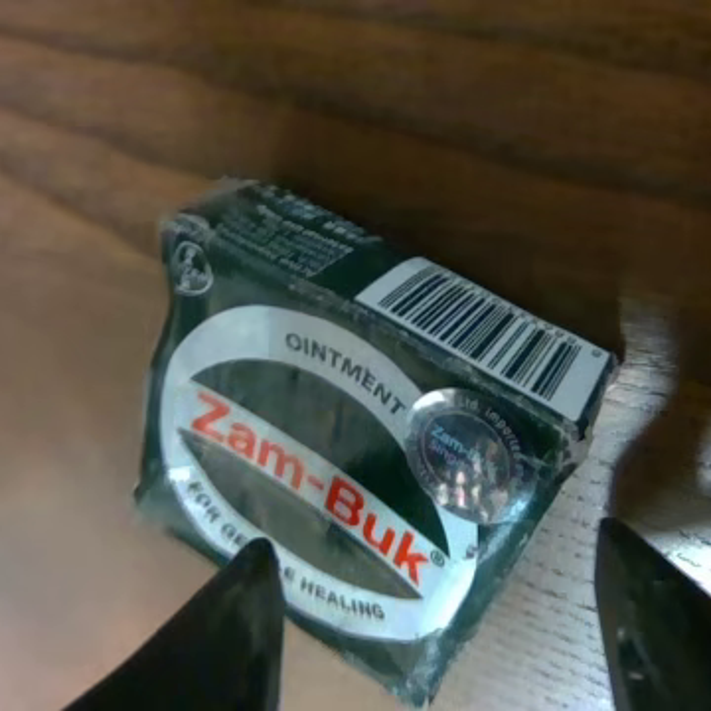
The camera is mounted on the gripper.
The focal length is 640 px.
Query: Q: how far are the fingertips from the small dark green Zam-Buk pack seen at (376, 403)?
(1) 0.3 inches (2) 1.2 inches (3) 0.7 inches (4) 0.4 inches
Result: 2
